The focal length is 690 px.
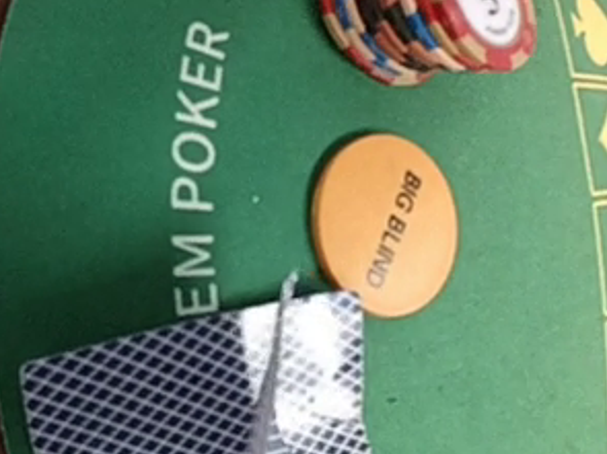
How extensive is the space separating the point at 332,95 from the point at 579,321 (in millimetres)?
127

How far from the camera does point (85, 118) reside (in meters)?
0.145

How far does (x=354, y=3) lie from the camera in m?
0.174

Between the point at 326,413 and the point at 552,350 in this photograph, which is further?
the point at 552,350

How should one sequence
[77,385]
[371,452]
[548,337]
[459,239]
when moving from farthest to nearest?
[548,337]
[459,239]
[371,452]
[77,385]

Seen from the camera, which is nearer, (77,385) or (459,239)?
(77,385)

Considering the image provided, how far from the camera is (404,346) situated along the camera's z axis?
18.9cm

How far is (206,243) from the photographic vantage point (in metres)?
0.159

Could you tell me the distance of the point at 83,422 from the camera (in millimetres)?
135

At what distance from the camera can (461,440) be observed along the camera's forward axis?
200 mm

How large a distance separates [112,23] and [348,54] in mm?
64

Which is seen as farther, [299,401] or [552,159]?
[552,159]

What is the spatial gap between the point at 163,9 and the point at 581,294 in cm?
17.4

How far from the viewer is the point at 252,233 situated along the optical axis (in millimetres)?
166

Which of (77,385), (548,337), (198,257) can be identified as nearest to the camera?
(77,385)

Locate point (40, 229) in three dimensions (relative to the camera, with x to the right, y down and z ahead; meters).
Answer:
(-0.055, 0.000, 0.138)

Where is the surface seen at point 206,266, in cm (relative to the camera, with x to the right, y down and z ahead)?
(-2.2, 0.9, 15.8)

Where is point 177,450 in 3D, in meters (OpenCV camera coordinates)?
(-0.028, 0.050, 0.148)

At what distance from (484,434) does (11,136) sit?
0.161m

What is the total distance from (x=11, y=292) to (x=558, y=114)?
195 millimetres

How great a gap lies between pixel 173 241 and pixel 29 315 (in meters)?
0.037

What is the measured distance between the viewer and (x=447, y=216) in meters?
0.197

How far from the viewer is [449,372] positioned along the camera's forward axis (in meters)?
0.198
